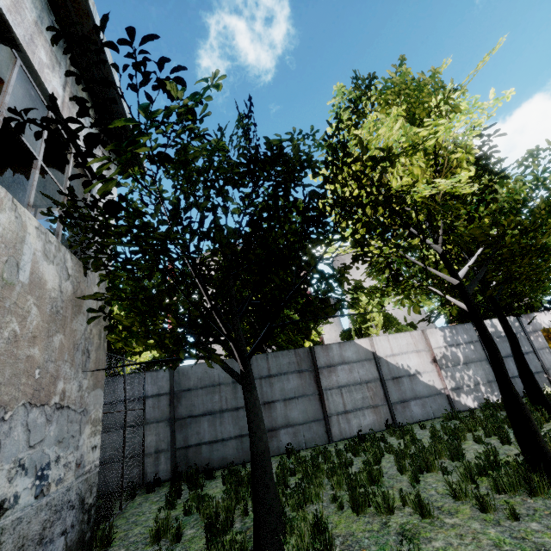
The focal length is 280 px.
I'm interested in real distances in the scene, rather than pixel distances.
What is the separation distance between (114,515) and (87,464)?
2.97 meters

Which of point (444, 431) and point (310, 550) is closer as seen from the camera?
point (310, 550)

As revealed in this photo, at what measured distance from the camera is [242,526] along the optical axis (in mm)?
5199

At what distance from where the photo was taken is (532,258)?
565cm

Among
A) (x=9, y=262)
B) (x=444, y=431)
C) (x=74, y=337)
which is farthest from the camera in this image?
(x=444, y=431)

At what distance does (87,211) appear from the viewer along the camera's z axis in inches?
265

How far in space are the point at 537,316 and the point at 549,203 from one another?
12396 mm

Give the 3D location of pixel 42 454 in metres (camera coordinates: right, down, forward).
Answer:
(-3.47, 2.66, 4.10)

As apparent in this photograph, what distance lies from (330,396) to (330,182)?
9614 mm

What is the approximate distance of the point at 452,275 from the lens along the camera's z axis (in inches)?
239

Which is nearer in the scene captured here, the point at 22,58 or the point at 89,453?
the point at 22,58

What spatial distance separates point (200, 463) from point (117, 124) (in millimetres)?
11142

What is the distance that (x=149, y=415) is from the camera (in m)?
10.1

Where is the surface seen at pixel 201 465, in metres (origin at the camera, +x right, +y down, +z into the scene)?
(-2.61, 6.72, 9.75)

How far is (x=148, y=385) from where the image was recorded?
1049 centimetres

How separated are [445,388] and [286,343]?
7807 millimetres

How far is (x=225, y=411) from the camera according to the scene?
10508mm

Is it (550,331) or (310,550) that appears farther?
(550,331)

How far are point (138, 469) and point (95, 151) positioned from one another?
9624 mm

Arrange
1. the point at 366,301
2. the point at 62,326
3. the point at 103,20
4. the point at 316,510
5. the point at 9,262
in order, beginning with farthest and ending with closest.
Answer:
the point at 366,301, the point at 62,326, the point at 316,510, the point at 9,262, the point at 103,20

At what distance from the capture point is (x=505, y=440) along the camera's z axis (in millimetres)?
7016

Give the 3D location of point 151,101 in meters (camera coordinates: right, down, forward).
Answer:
(-1.25, -1.76, 2.79)

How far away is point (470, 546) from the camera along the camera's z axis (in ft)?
11.6
